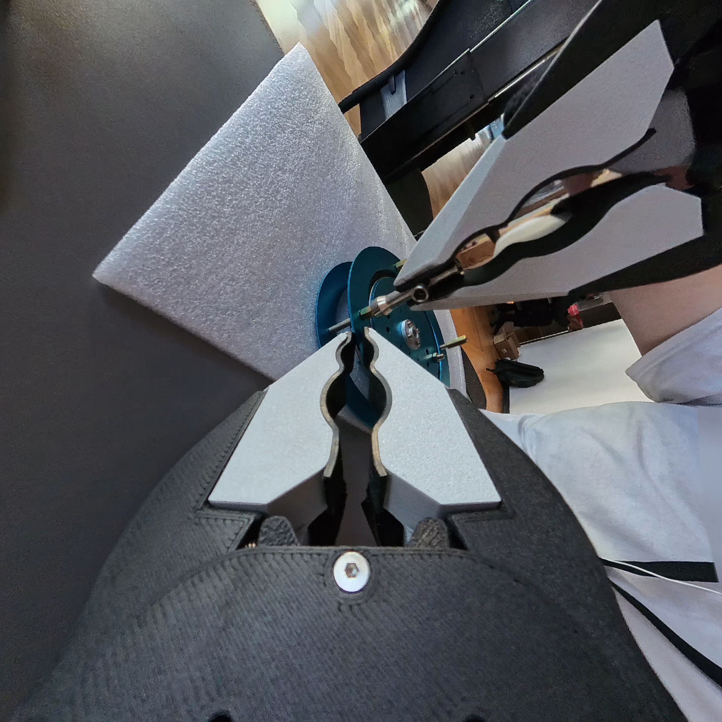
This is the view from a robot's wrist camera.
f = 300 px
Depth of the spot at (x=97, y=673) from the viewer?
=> Depth: 4.0 centimeters.
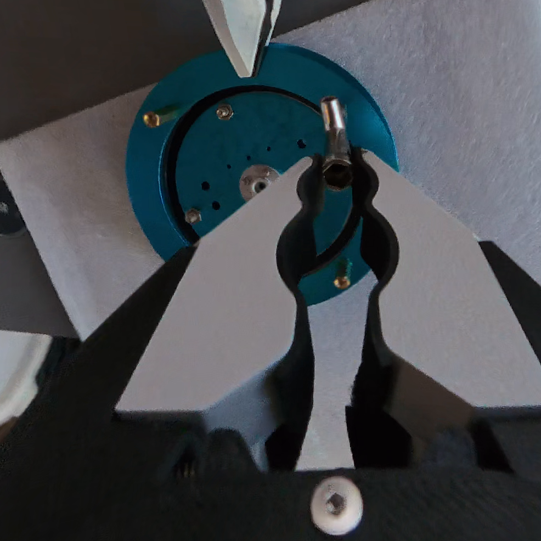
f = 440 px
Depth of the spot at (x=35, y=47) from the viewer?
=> Depth: 23.2 centimeters.
